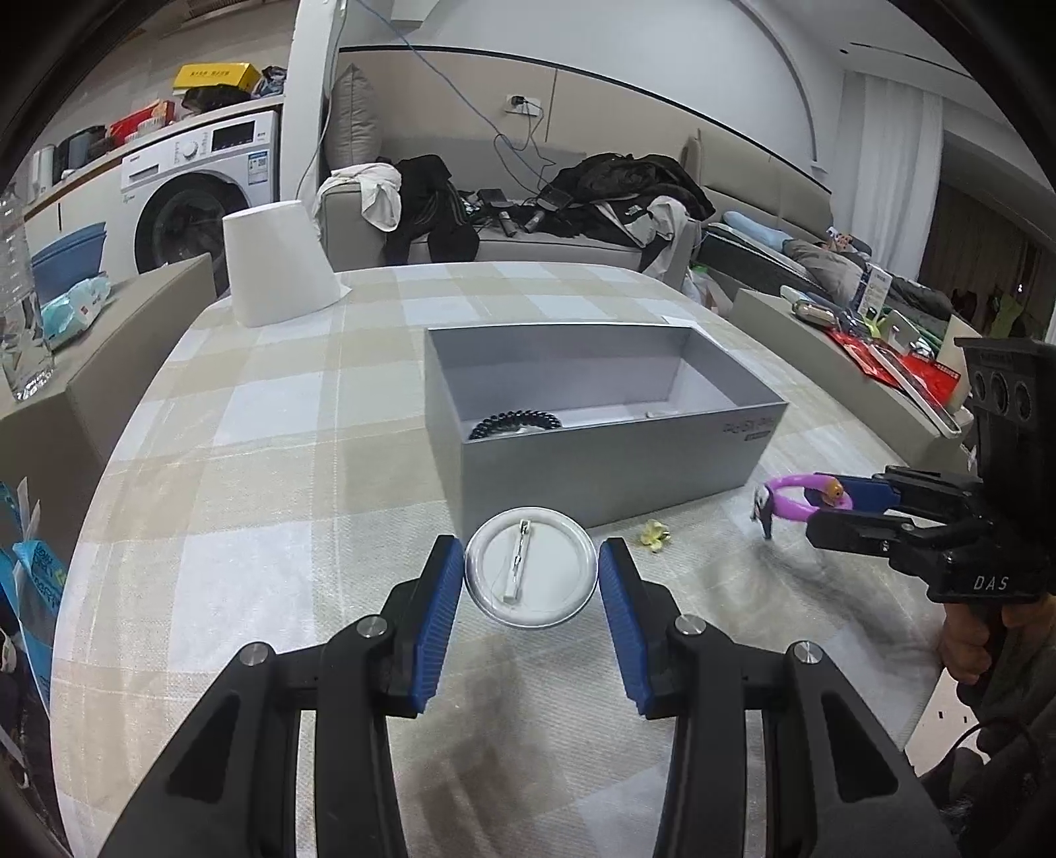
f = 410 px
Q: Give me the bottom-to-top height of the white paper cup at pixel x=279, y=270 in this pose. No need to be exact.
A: 11 centimeters
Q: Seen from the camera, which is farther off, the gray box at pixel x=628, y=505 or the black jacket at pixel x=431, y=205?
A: The black jacket
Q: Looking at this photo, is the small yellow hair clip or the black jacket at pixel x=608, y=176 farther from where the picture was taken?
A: The black jacket
